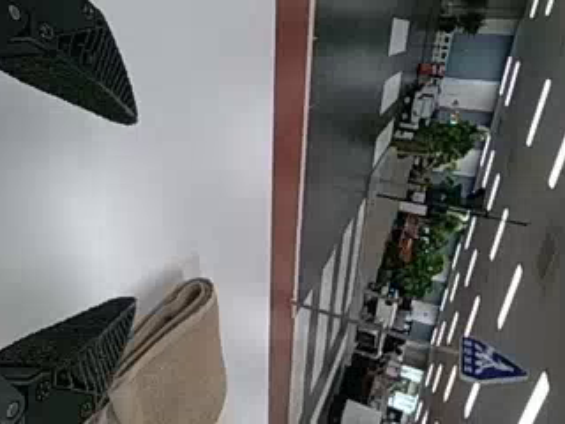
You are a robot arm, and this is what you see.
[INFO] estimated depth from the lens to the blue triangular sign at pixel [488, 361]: 120.0 inches.
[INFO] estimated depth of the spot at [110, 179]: 11.6 inches.
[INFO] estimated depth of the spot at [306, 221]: 151.3 inches.
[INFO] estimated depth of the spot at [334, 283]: 223.5 inches.
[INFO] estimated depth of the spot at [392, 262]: 435.2 inches.
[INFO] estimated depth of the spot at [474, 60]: 500.9 inches.
